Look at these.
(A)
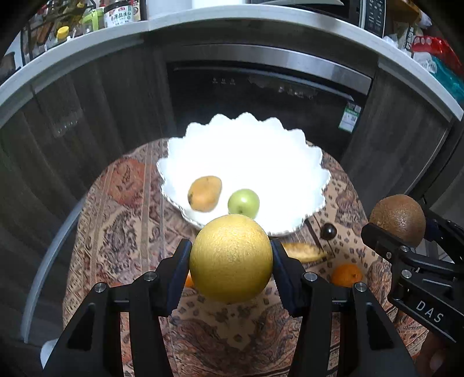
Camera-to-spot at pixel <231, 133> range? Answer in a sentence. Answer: The depth is 36.4cm.
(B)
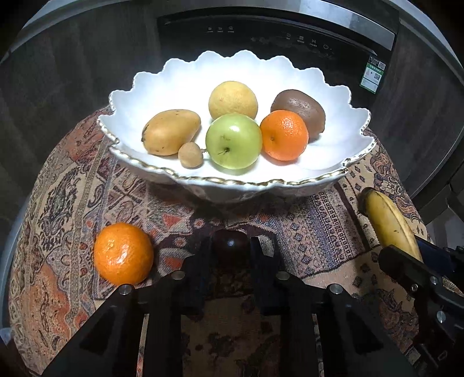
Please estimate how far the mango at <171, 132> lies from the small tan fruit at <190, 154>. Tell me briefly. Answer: Estimated: 2.7cm.
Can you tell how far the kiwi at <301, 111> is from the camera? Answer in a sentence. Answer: I'd estimate 15.2cm.
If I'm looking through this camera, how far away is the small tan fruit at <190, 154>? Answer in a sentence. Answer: Its depth is about 14.9cm.
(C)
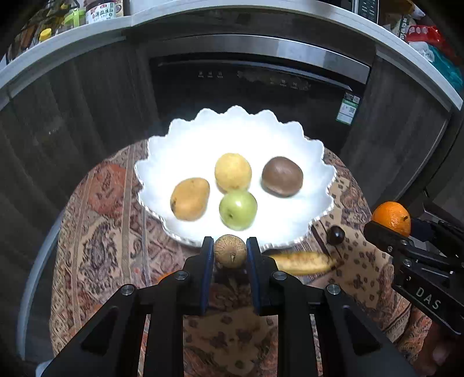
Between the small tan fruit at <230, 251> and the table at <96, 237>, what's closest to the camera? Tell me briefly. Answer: The small tan fruit, I think.
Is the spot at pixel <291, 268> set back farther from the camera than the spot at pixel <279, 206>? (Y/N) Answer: N
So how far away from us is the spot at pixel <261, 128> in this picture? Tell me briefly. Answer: 31.8cm.
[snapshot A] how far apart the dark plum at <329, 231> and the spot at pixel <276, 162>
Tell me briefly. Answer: Roughly 17.3cm in a straight line.
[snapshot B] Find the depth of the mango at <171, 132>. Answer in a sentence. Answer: It's 14.3cm away.
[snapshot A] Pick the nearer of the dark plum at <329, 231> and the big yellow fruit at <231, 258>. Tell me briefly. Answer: Going with the big yellow fruit.
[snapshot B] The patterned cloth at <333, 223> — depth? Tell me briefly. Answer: Depth: 13.8cm.
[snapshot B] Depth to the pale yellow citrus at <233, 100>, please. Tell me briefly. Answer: Around 15.3cm.
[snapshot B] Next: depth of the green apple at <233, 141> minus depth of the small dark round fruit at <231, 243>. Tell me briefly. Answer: By about 2.3cm.
